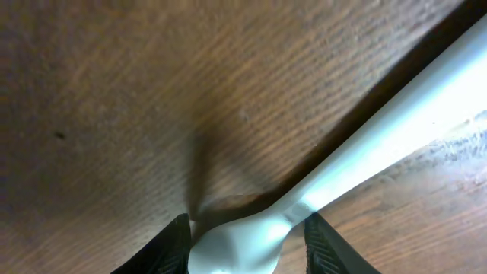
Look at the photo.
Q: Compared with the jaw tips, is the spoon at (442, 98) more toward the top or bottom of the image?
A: The spoon at (442, 98) is closer to the top edge than the jaw tips.
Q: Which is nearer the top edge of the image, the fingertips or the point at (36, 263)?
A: The fingertips are nearer the top of the image than the point at (36, 263).
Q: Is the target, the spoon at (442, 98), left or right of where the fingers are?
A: Horizontally, the spoon at (442, 98) is offset from the gripper to the right.
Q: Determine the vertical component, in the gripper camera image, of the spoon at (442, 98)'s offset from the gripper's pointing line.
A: In the end effector frame, the vertical misalignment between the approach axis and the spoon at (442, 98) is 53 mm up.
